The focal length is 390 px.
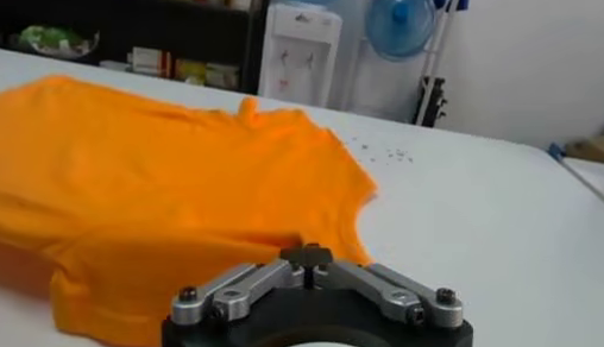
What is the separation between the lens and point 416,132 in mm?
726

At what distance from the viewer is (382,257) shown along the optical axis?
0.38 metres

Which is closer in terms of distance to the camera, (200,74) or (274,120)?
(274,120)

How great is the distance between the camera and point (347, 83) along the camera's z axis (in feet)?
6.21

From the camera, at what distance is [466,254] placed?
0.40 metres

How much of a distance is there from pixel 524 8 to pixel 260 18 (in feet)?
3.91

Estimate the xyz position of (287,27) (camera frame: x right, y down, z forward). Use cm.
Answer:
(-5.9, -56.7, 149.4)

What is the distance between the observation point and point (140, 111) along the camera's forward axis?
0.55 metres

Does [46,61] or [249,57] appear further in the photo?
[249,57]

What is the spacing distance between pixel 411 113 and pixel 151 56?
132.4 cm

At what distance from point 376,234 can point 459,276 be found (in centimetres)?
8.5

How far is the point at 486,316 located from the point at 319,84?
4.548 feet

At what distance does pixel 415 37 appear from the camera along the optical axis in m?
1.44

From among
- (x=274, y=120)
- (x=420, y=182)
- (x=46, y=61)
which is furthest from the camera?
(x=46, y=61)

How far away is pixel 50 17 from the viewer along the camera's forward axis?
1871 millimetres

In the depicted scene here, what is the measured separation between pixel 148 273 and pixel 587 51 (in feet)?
7.26

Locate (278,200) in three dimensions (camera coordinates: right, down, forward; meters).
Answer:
(-0.025, 0.029, 0.422)

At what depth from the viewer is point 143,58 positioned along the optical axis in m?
1.85

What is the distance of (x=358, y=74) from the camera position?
75.12 inches

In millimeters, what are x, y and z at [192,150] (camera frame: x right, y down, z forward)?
(-139, -29, 483)

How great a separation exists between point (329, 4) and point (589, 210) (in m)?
1.28

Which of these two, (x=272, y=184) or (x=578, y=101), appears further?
(x=578, y=101)

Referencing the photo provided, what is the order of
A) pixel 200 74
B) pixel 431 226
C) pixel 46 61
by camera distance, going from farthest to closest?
pixel 200 74, pixel 46 61, pixel 431 226
